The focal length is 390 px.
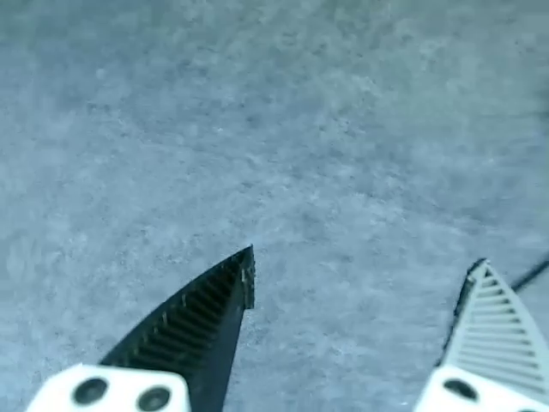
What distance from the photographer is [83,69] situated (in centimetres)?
21.4

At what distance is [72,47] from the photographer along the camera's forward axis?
213 millimetres

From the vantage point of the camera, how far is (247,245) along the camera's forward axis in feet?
0.701

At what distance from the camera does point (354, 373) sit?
214 mm

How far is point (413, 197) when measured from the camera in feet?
0.636

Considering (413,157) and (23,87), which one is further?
(23,87)

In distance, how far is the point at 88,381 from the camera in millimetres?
74

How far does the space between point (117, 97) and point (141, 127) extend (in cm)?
2.1

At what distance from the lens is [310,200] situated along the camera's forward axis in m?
0.203

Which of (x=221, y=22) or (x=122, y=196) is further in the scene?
(x=122, y=196)

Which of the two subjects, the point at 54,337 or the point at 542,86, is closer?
the point at 542,86

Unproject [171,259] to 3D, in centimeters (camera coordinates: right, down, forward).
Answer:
(-5.9, 3.0, 22.3)

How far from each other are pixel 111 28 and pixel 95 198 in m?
0.094

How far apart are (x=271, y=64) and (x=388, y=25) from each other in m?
0.058

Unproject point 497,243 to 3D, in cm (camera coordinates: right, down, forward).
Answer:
(10.9, 1.8, 19.0)

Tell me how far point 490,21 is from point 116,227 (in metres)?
0.219

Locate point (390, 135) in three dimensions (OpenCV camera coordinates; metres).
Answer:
(0.057, -0.035, 0.191)

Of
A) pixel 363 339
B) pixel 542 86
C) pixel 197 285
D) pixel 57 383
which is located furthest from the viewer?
pixel 363 339

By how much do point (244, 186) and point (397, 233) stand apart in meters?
0.084

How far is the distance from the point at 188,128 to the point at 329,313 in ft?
0.414

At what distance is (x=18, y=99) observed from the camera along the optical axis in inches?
8.81

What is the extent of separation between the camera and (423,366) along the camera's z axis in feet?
0.676

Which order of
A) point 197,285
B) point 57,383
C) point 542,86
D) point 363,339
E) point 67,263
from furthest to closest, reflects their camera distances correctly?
point 67,263 → point 363,339 → point 542,86 → point 197,285 → point 57,383
